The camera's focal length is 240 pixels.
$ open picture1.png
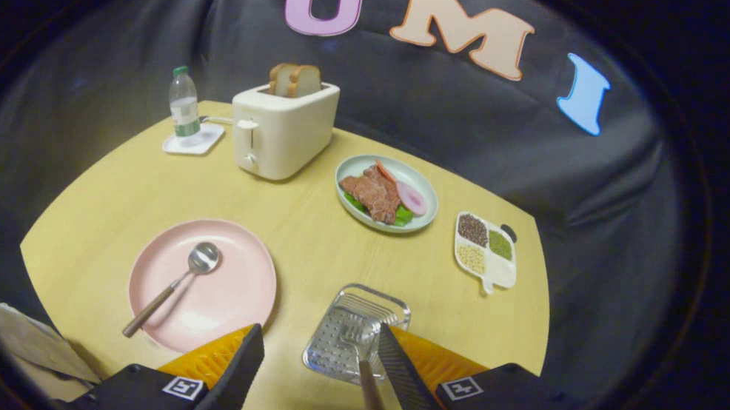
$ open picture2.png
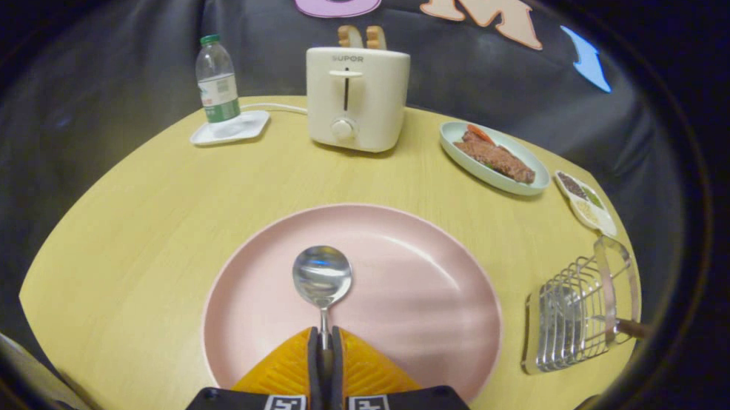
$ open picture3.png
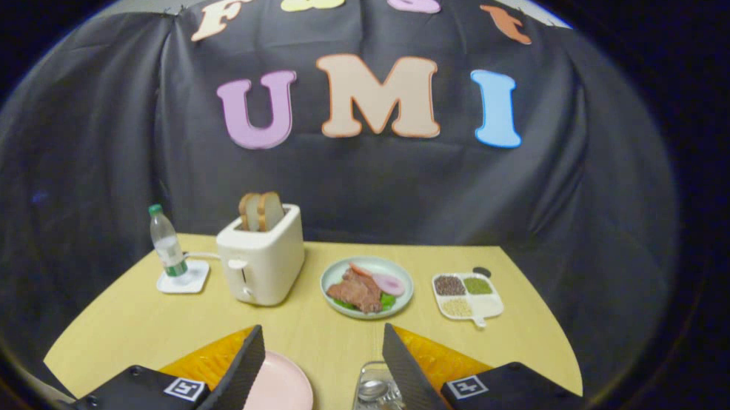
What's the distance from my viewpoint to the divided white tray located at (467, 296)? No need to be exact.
45 cm
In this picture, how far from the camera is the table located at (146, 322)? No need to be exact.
28 cm
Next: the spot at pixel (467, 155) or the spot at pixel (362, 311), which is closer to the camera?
the spot at pixel (362, 311)
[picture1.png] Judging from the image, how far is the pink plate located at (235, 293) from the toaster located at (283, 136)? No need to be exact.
27 cm
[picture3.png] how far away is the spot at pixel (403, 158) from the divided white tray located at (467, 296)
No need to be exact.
46 cm
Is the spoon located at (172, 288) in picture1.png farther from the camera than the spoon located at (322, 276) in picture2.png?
yes
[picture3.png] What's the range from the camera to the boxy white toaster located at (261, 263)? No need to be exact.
38 cm
